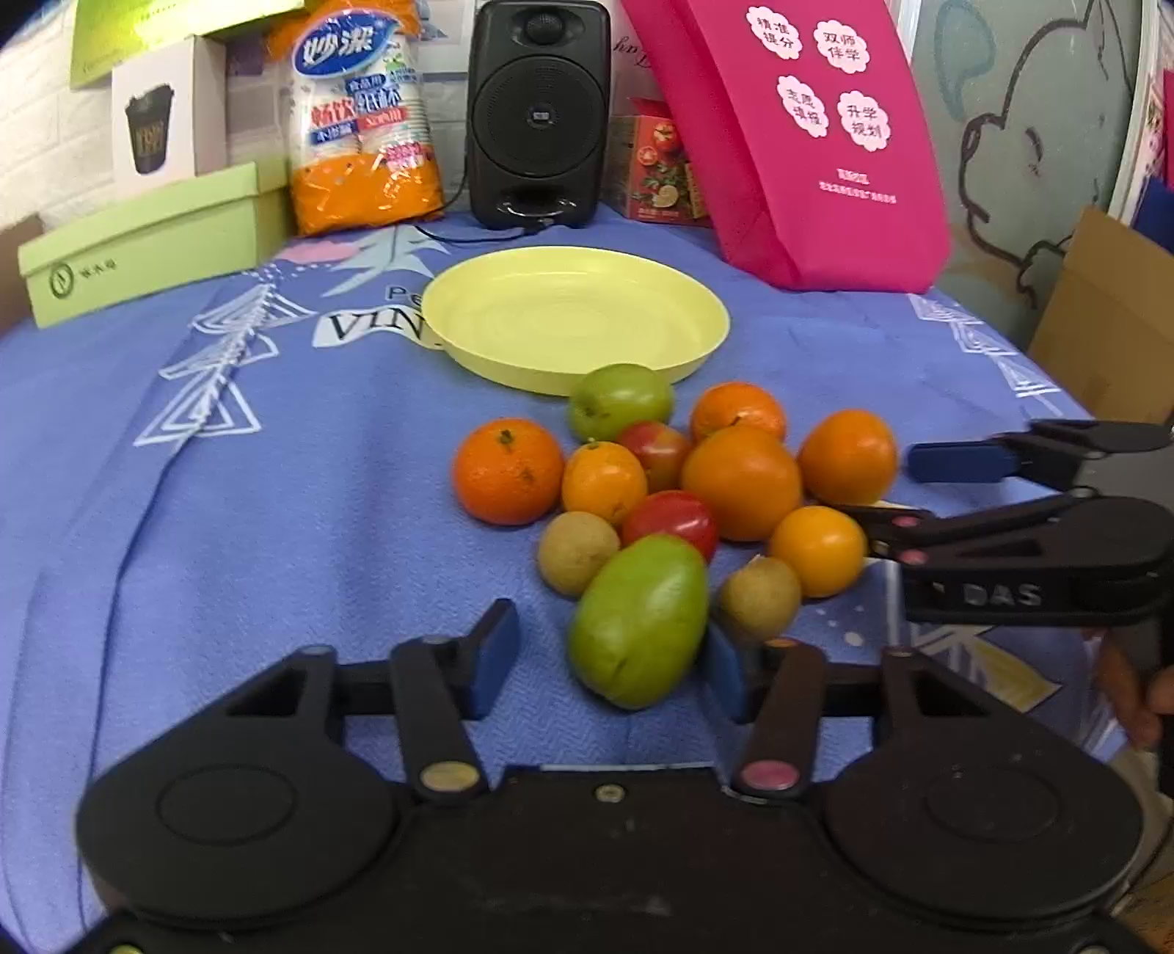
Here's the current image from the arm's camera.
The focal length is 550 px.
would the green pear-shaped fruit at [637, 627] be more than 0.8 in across yes
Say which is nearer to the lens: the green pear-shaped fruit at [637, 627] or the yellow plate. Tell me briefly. the green pear-shaped fruit
